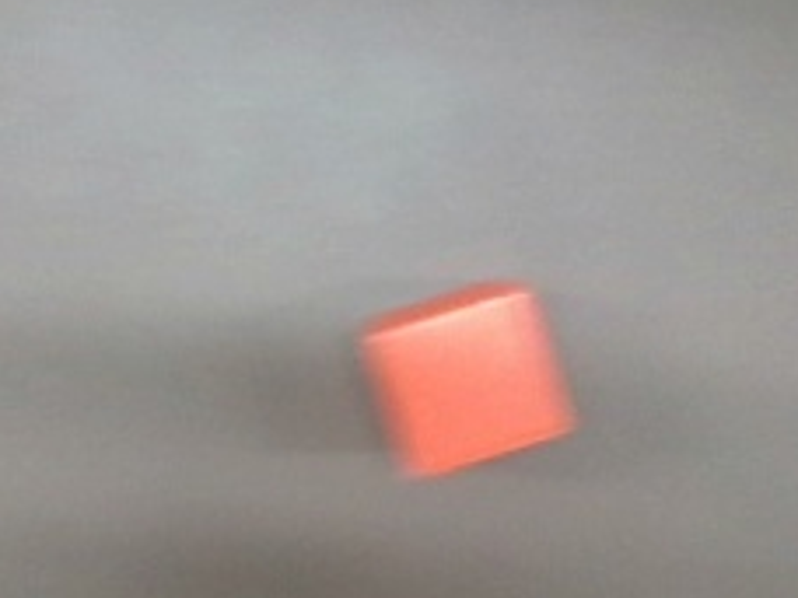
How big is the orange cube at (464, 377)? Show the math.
Actual span ≈ 5.7 cm
Endpoints: (380, 404), (554, 350)
Span in the image = sqrt((554 - 380)^2 + (404 - 350)^2) = 182 px
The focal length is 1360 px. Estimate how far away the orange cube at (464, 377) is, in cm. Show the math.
Depth = focal length * actual span / span in the image = 1360 * 5.7 / 182 = 42.6 cm
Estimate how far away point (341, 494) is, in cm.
47.3
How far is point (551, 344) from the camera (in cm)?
47.0
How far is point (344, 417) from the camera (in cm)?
47.2
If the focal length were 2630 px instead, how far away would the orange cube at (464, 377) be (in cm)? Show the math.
Depth = focal length * actual span / span in the image = 2630 * 5.7 / 182 = 82.4 cm
